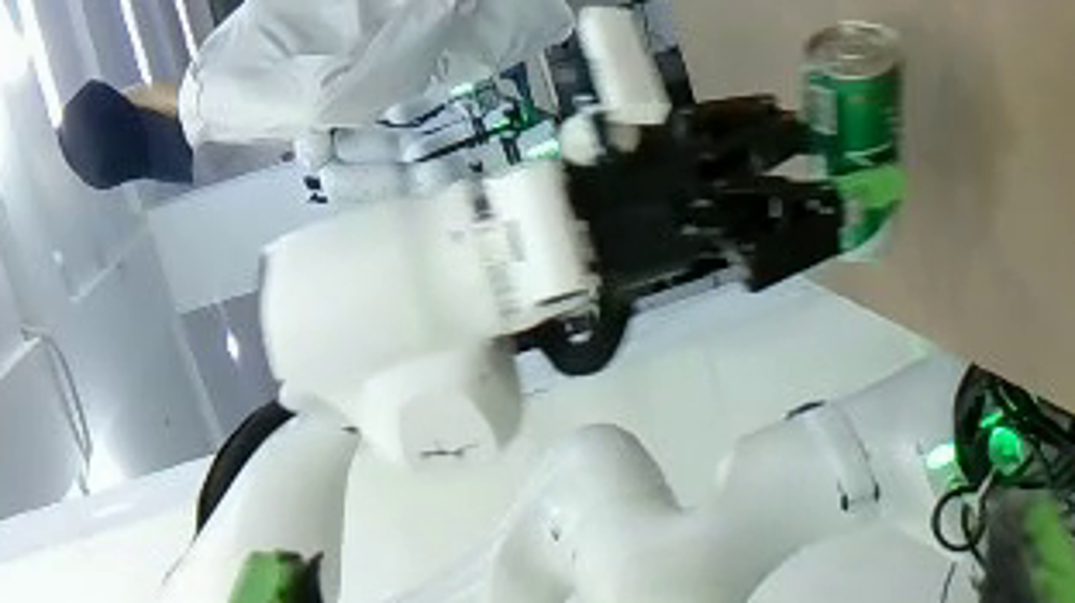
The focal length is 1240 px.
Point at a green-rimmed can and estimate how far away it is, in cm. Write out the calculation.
Location: (852, 63)
Edge pixels: (852, 22), (852, 253)
Apparent span = 253 - 22 = 231 px
Real span ~ 12.6 cm
Distance from the camera = focal length * real span / apparent span = 1240 * 12.6 / 231 = 67.6 cm
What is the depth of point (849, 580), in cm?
131.9
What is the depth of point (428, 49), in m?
1.976
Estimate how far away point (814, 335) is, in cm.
140.3
